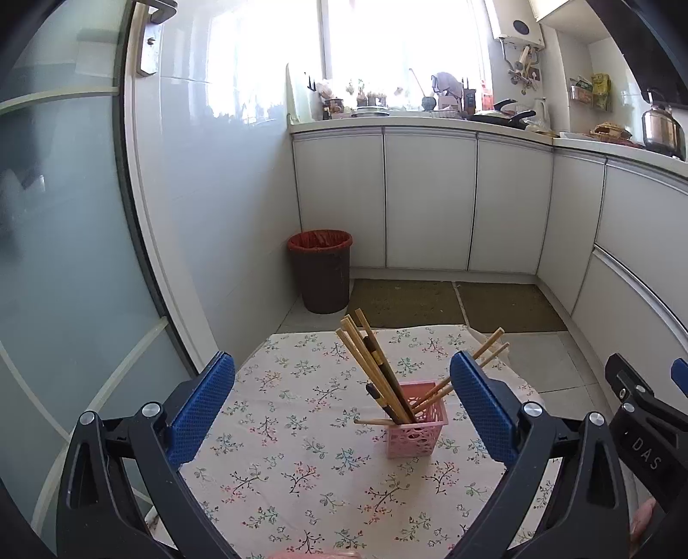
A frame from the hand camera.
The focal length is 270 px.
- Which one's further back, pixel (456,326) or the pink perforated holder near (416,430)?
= pixel (456,326)
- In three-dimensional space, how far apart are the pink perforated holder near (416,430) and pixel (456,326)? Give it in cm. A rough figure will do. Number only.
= 33
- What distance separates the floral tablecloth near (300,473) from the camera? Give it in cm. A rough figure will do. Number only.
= 31
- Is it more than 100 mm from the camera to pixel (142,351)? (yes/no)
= Yes.
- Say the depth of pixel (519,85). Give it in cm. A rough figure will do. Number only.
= 104
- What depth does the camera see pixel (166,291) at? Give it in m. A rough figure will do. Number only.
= 0.34
